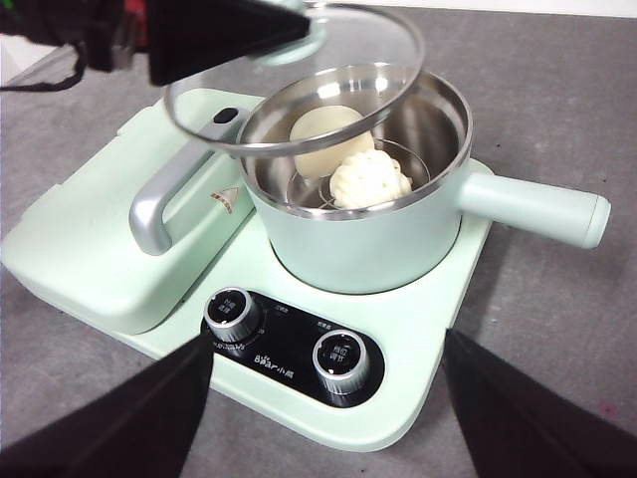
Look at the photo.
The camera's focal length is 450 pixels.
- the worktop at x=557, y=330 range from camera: 13.1 inches
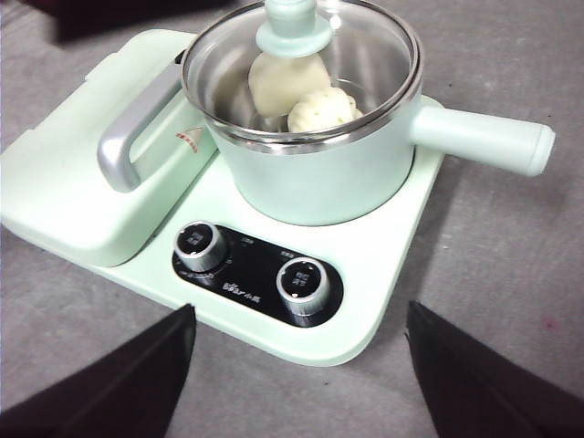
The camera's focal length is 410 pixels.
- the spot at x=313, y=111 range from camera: 11.4 inches
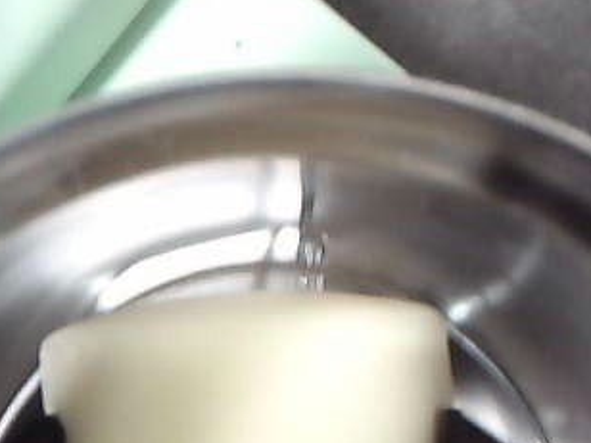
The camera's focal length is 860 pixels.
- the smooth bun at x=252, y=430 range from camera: 3.9 inches
